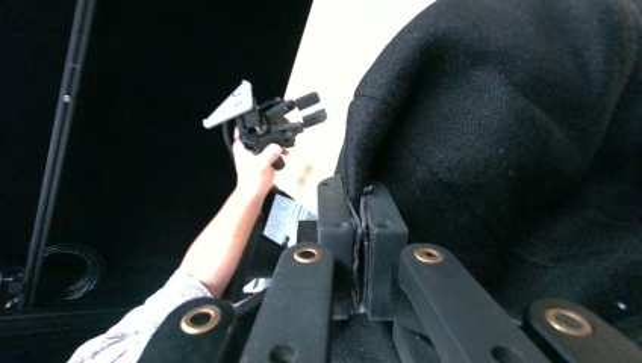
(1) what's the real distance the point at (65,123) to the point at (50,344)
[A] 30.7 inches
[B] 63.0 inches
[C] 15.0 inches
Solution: [A]
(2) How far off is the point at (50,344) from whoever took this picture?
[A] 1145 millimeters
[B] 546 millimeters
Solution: [A]
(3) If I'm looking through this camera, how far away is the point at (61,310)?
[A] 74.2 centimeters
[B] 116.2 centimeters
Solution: [B]
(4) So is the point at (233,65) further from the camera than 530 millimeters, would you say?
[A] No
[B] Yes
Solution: [B]
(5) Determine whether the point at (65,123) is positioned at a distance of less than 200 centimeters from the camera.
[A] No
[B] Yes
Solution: [B]
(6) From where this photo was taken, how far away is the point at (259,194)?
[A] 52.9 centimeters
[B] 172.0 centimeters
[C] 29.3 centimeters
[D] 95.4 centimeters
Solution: [A]
